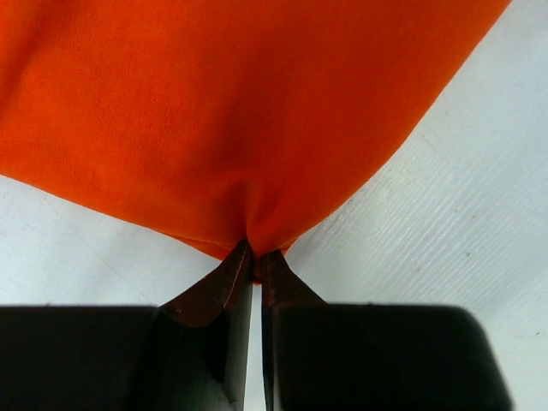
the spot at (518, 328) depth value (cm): 18.1
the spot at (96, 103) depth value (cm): 12.3
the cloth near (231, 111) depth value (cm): 12.5
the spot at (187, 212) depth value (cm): 13.5
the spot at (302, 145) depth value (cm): 12.7
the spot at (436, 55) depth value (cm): 11.5
